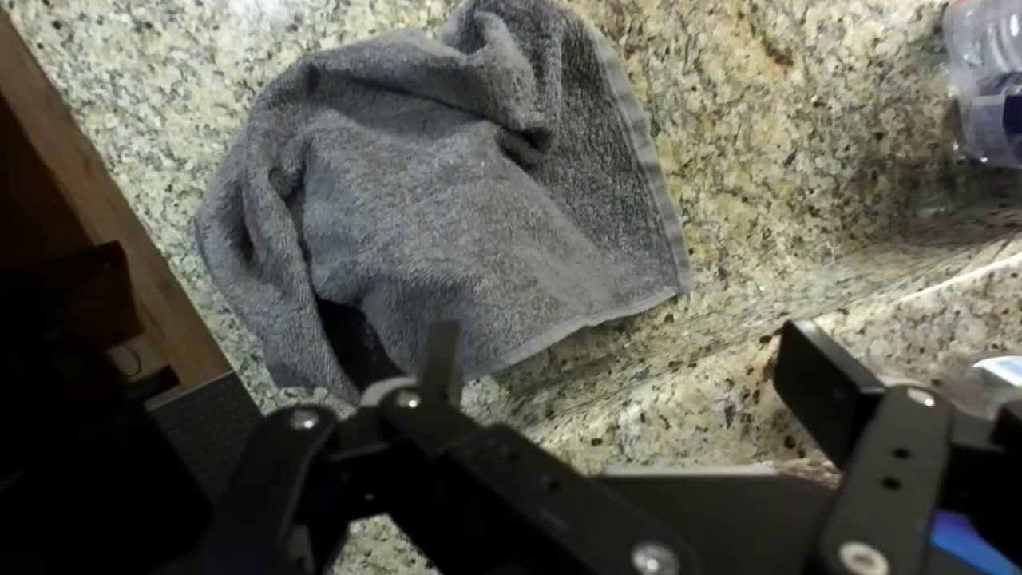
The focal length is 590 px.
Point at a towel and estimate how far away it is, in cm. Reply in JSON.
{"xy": [479, 216], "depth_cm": 34.0}
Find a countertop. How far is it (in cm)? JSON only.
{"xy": [687, 411], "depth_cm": 38.1}
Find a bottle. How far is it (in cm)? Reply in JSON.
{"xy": [990, 378], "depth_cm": 33.0}
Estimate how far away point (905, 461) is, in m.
0.091
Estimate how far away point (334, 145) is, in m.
0.365
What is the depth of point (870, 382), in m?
0.127
